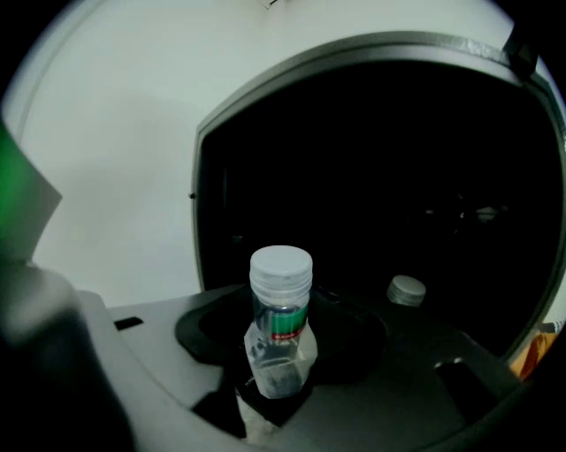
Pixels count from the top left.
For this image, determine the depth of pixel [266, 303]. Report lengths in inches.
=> 2.9 inches
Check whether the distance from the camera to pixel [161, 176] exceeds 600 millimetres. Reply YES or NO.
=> NO
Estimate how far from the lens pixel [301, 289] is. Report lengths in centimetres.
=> 7.3 centimetres
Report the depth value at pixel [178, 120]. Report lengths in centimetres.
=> 34.8 centimetres
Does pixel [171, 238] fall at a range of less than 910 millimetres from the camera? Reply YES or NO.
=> YES
